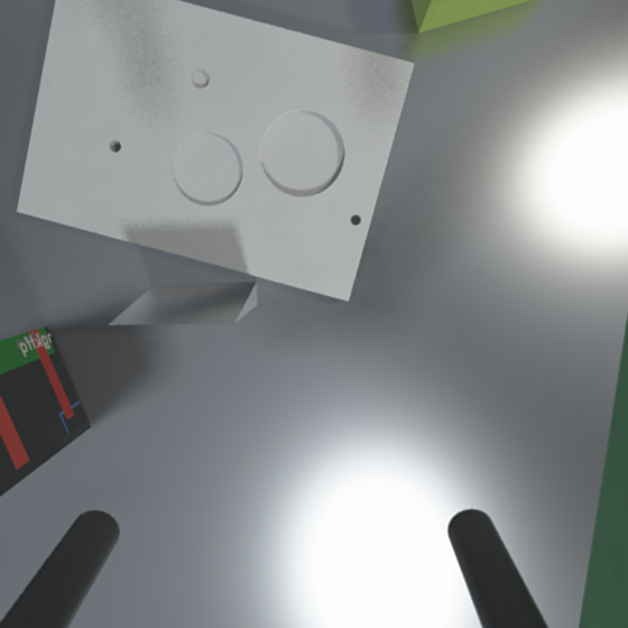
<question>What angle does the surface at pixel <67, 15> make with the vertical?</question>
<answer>around 90°</answer>
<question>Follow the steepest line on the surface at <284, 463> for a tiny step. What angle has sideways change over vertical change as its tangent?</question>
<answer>around 90°</answer>
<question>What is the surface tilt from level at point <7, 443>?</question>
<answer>around 90°</answer>
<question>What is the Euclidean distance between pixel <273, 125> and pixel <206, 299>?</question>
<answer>around 0.10 m</answer>
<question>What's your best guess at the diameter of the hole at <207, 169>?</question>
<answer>around 0.04 m</answer>
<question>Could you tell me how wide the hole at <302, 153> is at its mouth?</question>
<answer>around 0.05 m</answer>
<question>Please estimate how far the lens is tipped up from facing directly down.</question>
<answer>around 8°</answer>
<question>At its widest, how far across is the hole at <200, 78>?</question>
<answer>around 0.01 m</answer>
